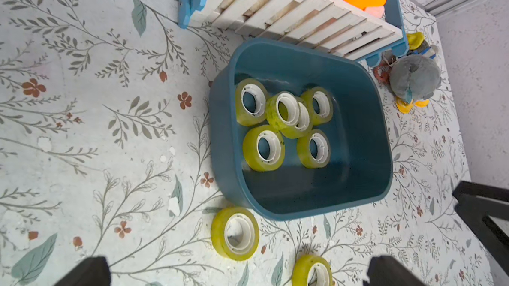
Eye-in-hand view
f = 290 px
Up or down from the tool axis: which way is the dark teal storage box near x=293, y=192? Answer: Down
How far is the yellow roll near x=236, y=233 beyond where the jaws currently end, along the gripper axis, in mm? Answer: Approximately 148 millimetres
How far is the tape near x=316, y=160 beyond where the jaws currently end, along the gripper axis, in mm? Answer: Approximately 241 millimetres
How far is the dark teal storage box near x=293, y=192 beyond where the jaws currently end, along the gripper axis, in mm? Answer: Approximately 212 millimetres
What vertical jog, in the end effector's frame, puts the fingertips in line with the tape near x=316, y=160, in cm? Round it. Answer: Down: 14 centimetres
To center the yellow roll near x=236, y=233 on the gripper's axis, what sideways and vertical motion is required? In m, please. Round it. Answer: Left: 0.01 metres, down: 0.15 metres
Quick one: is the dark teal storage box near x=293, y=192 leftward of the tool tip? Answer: No
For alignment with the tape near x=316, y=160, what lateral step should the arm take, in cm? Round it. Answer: Right: 9 centimetres
